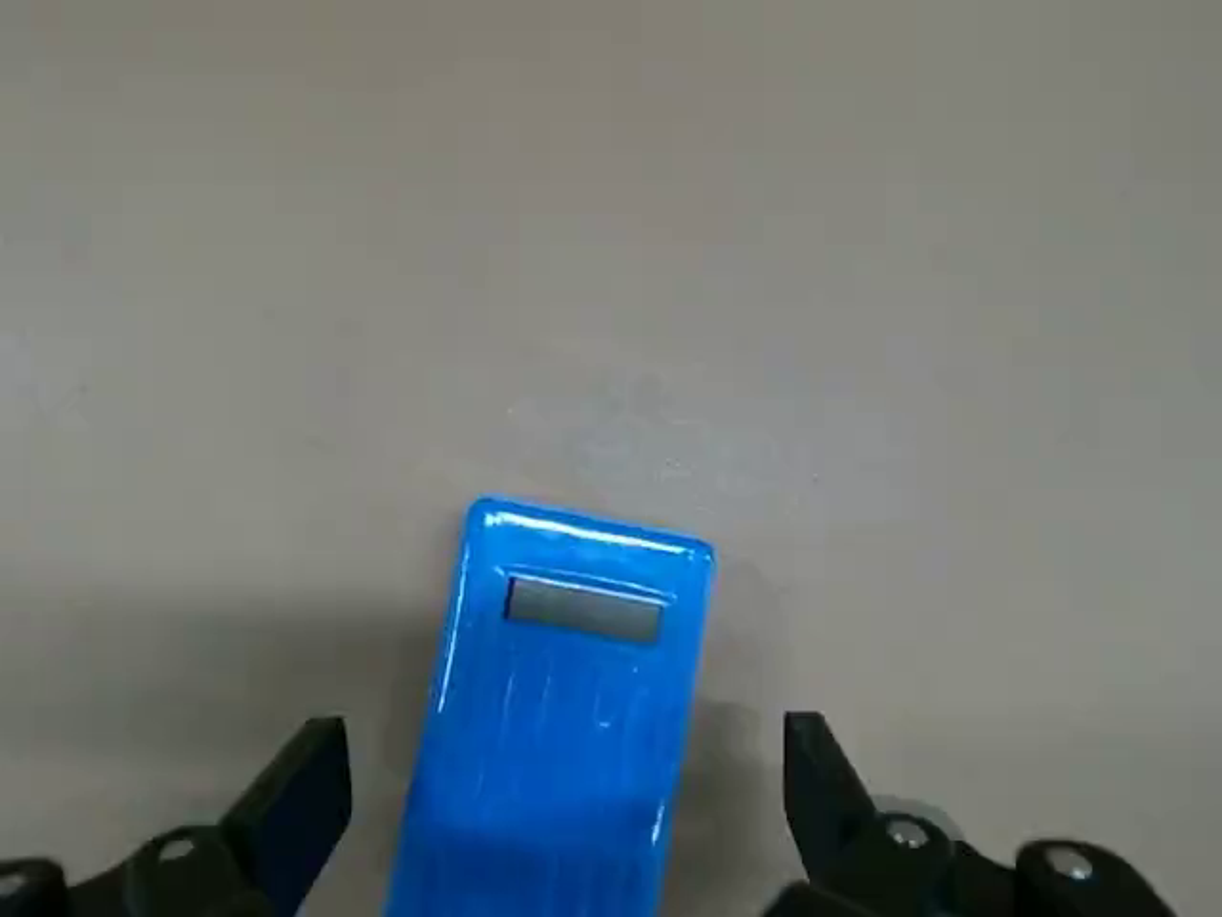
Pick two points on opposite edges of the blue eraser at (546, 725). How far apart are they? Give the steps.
True span ≈ 4.9 cm
Edge pixels: (430, 705), (682, 750)
Apparent span = √((682 - 430)² + (750 - 705)²) = 256 px
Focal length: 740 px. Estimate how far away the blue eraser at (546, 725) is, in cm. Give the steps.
Distance from the camera = focal length · true span / apparent span = 740 · 4.9 / 256 = 14.2 cm
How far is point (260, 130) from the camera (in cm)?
18.4
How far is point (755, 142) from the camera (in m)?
0.194
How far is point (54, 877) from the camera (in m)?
0.096
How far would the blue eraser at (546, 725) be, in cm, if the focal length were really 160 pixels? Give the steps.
Distance from the camera = focal length · true span / apparent span = 160 · 4.9 / 256 = 3.1 cm
